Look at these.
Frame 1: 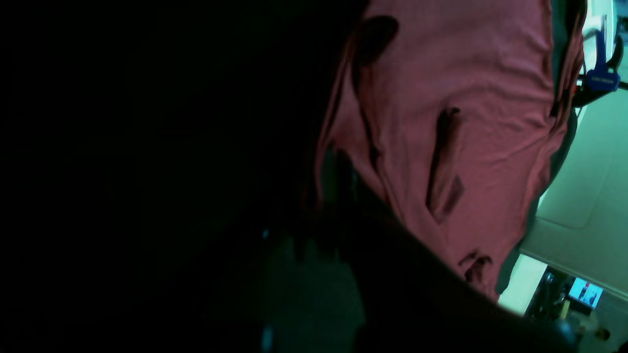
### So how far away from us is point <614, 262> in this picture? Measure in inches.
23.7 inches

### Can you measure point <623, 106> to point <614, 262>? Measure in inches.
17.2 inches

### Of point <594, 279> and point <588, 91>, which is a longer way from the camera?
point <594, 279>

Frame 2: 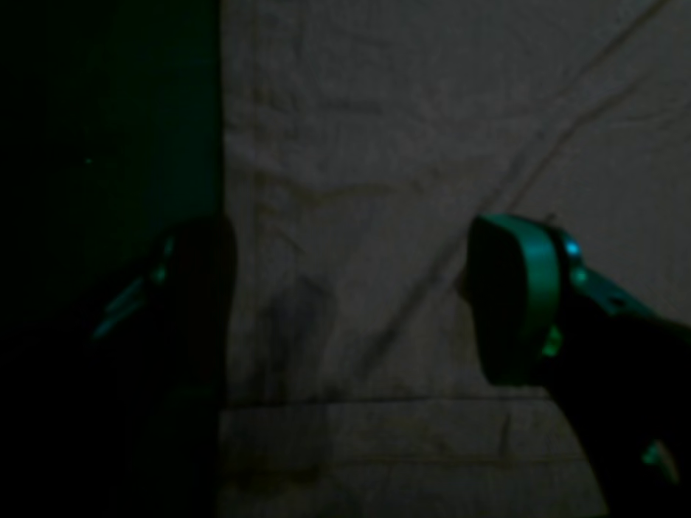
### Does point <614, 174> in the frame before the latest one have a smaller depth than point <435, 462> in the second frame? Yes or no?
no

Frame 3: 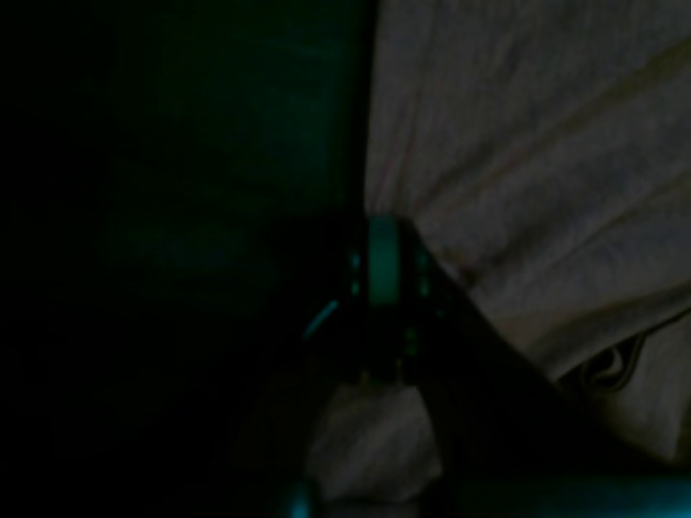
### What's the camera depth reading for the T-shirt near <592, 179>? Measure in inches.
4.8 inches

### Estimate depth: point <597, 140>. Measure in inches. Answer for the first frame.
28.2 inches

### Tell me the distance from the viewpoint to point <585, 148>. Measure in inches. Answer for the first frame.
28.5 inches

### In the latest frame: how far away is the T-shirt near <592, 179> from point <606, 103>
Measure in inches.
0.9 inches

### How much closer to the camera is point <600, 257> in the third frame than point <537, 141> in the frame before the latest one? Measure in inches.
3.5 inches

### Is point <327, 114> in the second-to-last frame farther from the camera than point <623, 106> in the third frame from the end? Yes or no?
no

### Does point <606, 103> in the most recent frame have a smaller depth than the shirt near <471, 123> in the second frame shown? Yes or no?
yes

